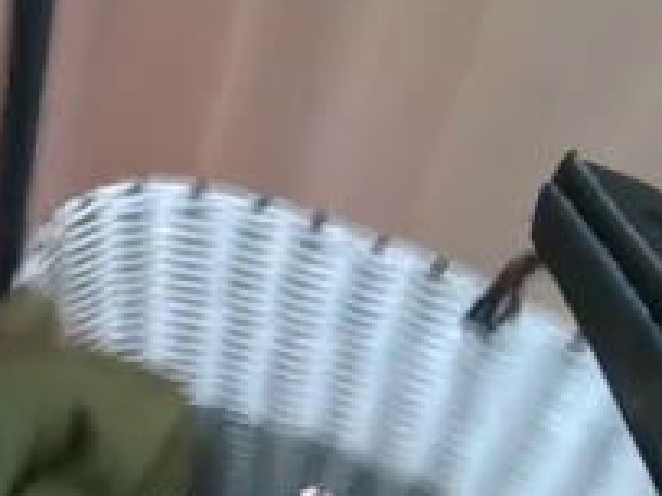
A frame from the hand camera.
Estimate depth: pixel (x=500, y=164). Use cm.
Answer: 75.7 centimetres
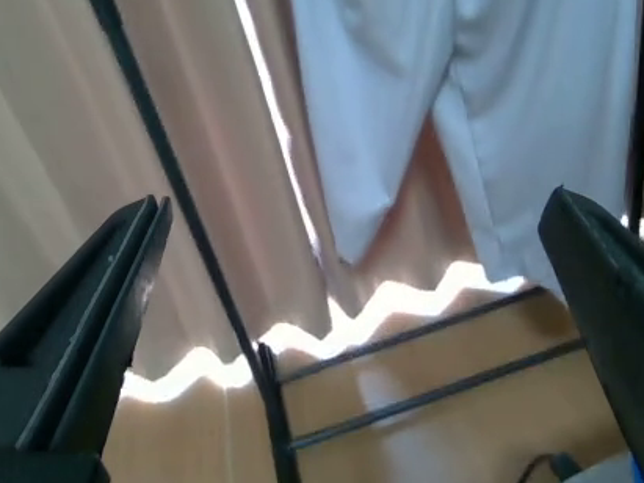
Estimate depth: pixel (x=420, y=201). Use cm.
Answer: 100.1 centimetres
